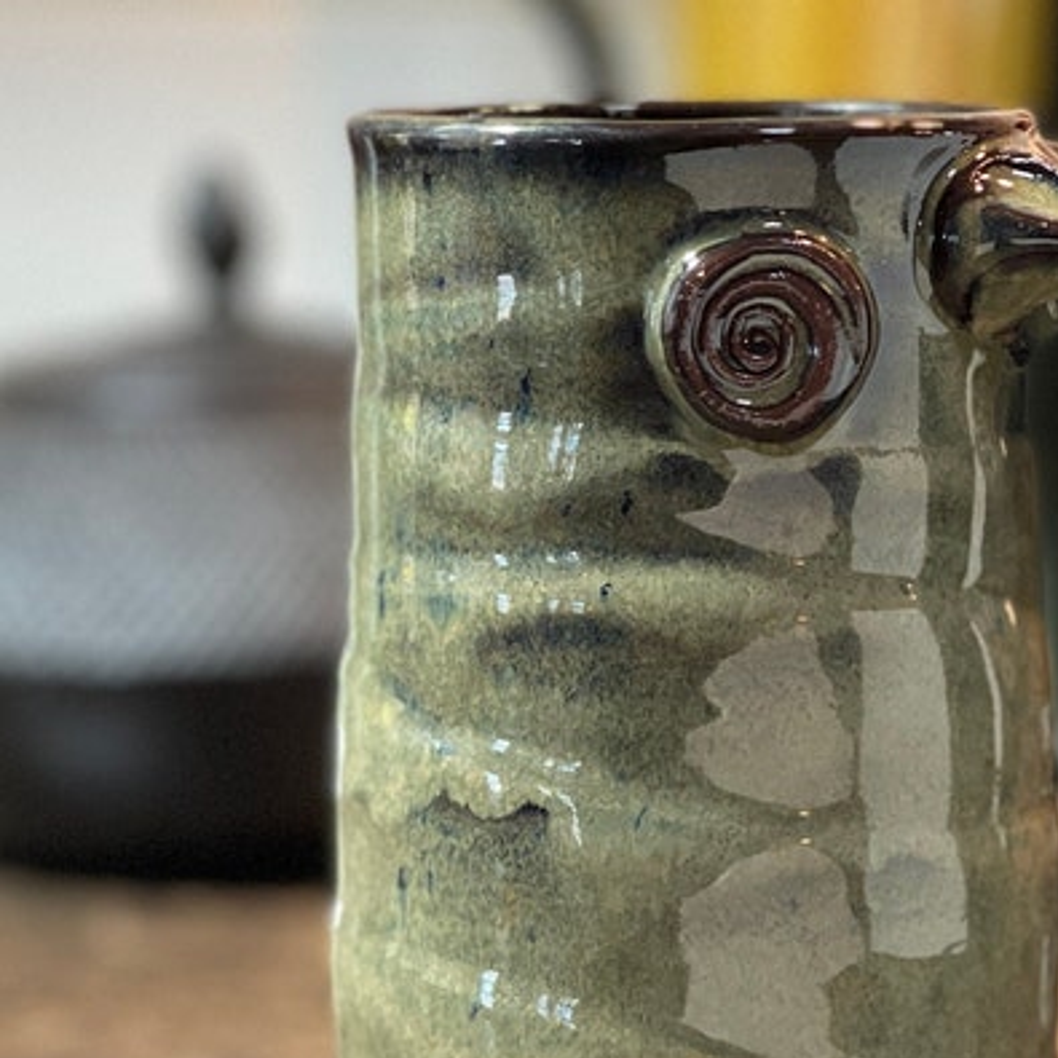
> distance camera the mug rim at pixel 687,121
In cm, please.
Roughly 48.8 cm.
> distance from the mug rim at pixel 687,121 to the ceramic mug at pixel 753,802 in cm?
About 7.9 cm apart.
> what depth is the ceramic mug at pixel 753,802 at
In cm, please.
About 50.3 cm.
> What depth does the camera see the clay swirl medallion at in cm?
Around 49.1 cm.
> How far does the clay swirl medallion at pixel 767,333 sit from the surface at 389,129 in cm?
Approximately 5.3 cm.
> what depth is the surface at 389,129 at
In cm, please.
Depth: 50.5 cm.
